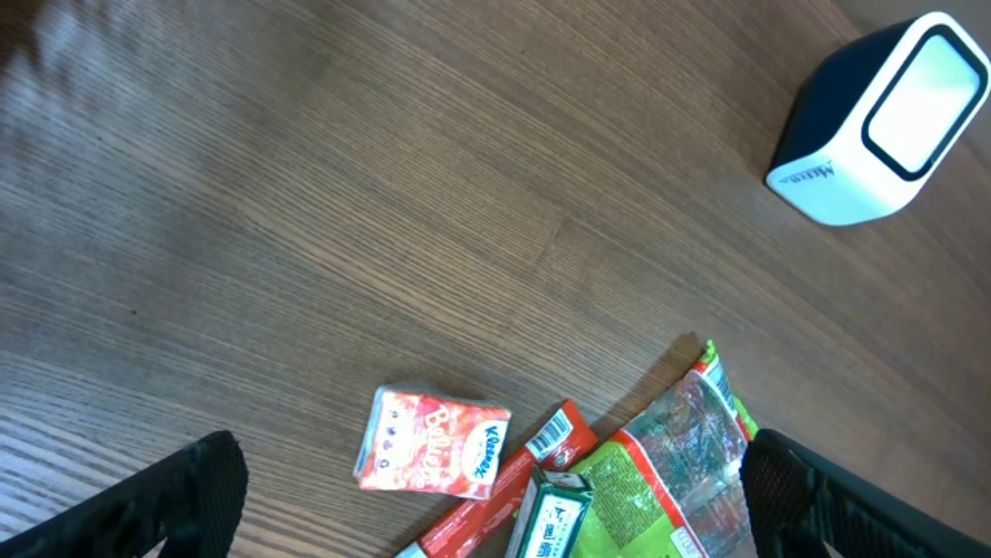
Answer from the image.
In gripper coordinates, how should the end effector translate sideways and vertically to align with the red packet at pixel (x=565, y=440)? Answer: 4.5 cm to the right / 16.1 cm down
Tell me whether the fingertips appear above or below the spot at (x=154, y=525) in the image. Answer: above
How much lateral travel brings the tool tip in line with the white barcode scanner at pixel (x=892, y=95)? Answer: 25.8 cm to the right
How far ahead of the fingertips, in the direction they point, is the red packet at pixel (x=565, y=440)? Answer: approx. 17.3 cm
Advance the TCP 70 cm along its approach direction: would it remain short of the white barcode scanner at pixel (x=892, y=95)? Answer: no
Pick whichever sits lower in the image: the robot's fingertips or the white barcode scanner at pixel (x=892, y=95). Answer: the robot's fingertips
